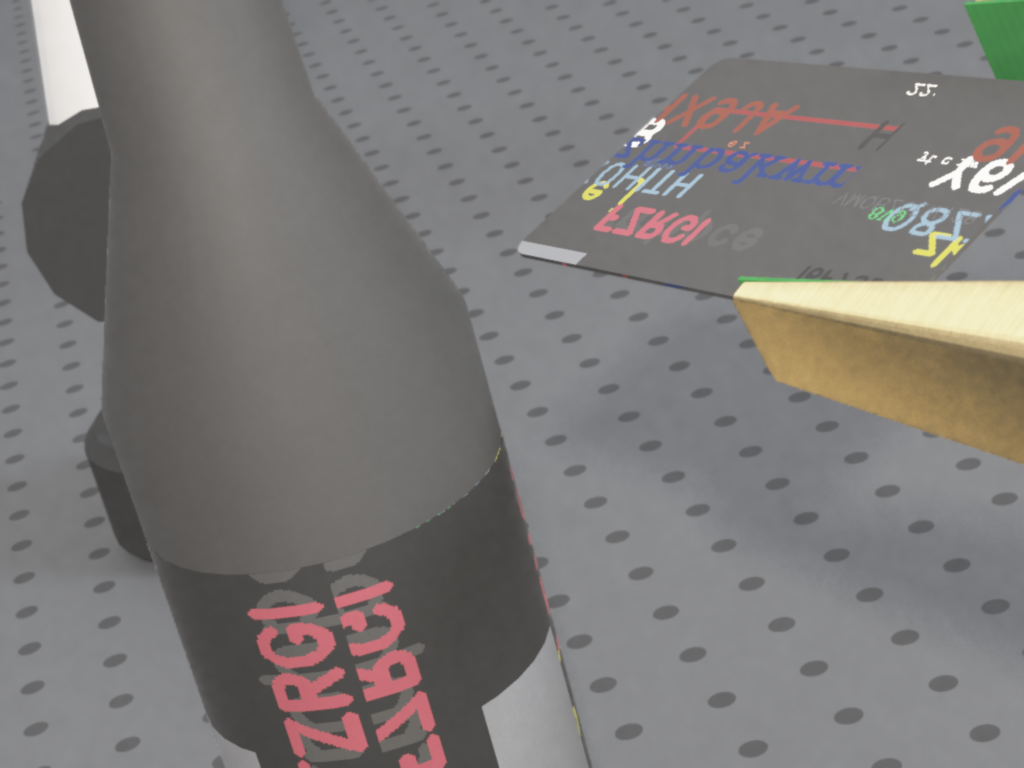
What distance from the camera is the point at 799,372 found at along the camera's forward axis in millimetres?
326

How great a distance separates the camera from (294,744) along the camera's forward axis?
1.210ft

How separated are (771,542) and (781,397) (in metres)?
0.08

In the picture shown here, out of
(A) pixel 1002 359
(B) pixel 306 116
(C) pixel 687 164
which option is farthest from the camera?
(C) pixel 687 164

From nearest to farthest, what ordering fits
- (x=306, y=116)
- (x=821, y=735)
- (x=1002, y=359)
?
1. (x=1002, y=359)
2. (x=306, y=116)
3. (x=821, y=735)

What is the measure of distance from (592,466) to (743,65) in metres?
0.24

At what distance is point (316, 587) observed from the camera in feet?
1.16

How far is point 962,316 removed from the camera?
0.955 ft

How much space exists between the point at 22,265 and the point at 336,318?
0.57 meters

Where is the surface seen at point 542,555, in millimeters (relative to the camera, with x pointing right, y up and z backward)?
(8, -43, -583)

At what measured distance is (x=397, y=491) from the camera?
0.35m

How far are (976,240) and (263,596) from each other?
0.39 m

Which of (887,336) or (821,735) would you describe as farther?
(821,735)

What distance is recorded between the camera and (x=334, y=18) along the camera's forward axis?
3.661ft

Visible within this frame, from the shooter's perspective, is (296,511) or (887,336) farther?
(296,511)

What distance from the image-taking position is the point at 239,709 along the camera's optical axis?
14.63 inches

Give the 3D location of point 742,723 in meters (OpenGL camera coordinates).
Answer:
(0.049, -0.072, -0.495)

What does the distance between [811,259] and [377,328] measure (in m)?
0.07

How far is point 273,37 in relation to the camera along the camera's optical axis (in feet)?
1.12

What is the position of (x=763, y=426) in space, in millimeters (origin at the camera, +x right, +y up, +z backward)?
(66, -11, -618)

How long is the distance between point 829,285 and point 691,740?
0.657 feet

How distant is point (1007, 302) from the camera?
0.946ft

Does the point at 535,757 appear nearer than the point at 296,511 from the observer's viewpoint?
No
